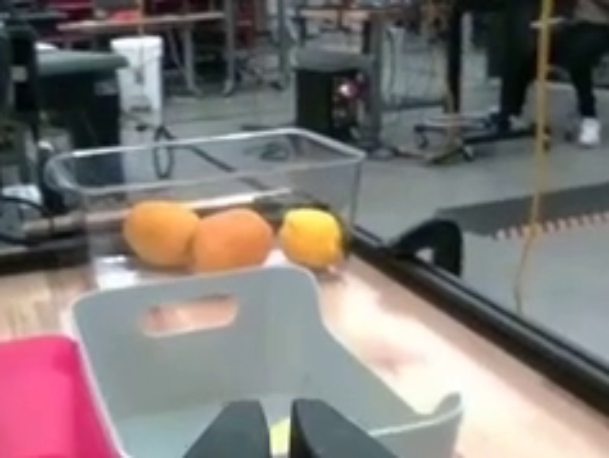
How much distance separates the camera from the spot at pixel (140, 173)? 77.9cm.
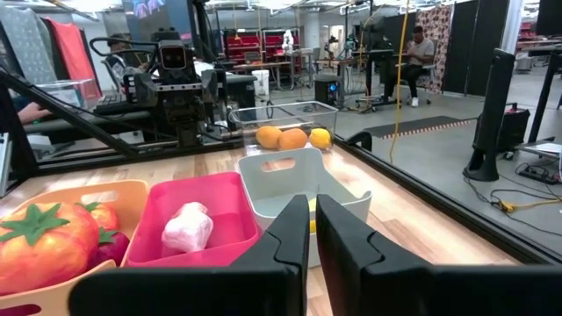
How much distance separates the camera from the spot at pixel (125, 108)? 92.0cm.
